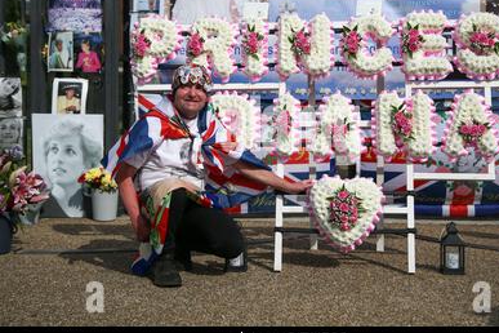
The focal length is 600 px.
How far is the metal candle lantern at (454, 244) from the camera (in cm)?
402.0
